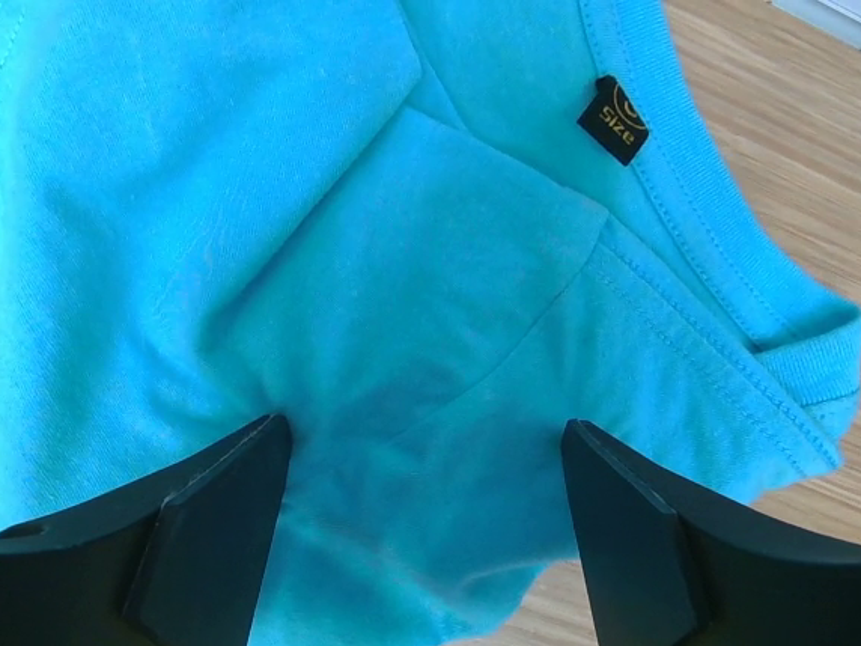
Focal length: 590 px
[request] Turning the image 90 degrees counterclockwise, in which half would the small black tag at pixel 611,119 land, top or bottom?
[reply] top
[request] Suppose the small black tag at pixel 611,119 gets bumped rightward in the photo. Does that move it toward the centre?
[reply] no
